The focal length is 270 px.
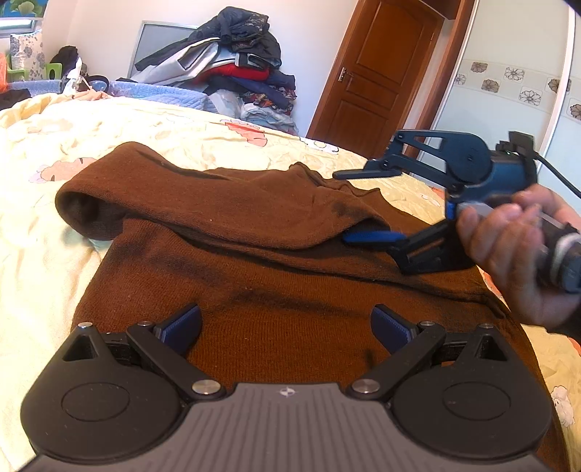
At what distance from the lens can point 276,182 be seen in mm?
315

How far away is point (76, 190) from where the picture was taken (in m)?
0.14

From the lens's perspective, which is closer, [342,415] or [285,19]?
[342,415]

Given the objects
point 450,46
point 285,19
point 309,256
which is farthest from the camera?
point 285,19

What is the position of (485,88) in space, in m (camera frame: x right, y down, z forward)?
(0.979, -0.754, 0.901)

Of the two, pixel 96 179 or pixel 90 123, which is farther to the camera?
pixel 90 123

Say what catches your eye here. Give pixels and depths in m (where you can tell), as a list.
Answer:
- pale yellow quilt [72, 276]: 0.131 m
- pale wardrobe [515, 98]
- brown door [374, 80]: 2.110 m
- brown knit sweater [276, 287]: 0.183 m

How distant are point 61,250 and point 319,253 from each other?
0.20 m

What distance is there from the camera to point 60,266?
0.13 metres

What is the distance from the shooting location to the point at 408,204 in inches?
18.92

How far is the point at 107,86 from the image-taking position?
69.4 centimetres

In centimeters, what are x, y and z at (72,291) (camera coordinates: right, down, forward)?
(-12.9, 3.0, 12.4)

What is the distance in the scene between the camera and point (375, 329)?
0.429ft

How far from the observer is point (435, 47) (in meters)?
1.85

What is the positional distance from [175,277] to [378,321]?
4.80 inches

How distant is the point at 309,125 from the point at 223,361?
2511 millimetres

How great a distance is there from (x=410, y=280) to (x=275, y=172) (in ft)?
0.68

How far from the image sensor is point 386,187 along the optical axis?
0.51 meters
